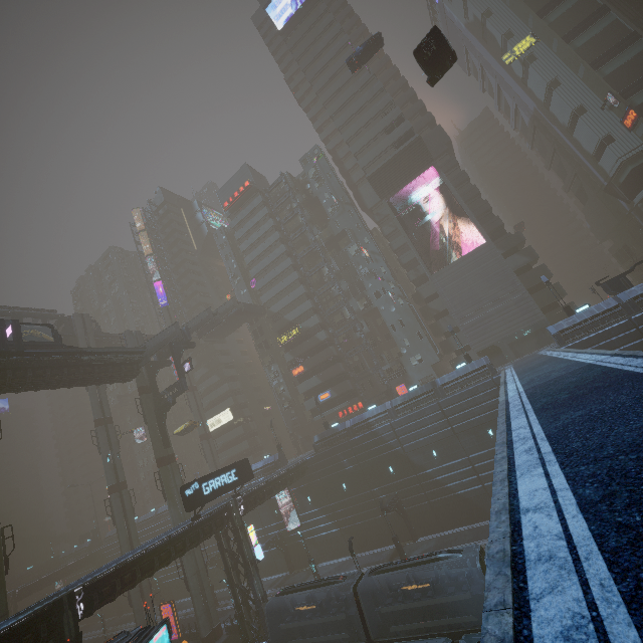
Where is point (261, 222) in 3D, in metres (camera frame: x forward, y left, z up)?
(61.88, 11.50, 19.05)

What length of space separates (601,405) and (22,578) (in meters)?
121

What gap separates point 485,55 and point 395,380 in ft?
209

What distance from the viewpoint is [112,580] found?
2116 cm

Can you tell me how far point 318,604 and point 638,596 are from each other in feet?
84.5

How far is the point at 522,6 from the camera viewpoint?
159 feet

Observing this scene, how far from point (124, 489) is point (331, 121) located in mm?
69119

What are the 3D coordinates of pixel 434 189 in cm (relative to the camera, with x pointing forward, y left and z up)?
(6316, -2220, 2595)

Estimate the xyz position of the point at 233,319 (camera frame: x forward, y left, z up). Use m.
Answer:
(58.34, 15.95, 0.27)

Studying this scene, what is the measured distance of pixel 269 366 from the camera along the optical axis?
197ft

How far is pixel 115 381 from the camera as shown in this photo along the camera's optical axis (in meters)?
34.8

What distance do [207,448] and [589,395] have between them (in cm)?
5744

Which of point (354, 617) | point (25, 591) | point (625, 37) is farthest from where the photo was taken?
point (25, 591)

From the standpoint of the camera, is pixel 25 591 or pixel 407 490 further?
pixel 25 591

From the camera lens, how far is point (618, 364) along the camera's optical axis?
35.7ft

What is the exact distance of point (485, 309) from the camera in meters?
43.0

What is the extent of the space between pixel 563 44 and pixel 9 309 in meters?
87.1

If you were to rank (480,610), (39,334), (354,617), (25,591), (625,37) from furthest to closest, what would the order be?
1. (25,591)
2. (625,37)
3. (39,334)
4. (354,617)
5. (480,610)

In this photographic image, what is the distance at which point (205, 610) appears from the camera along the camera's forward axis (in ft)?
109

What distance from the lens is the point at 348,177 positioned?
2359 inches

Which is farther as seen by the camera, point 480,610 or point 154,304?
point 154,304

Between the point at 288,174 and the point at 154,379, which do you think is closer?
the point at 154,379

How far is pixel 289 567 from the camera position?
41.6 m
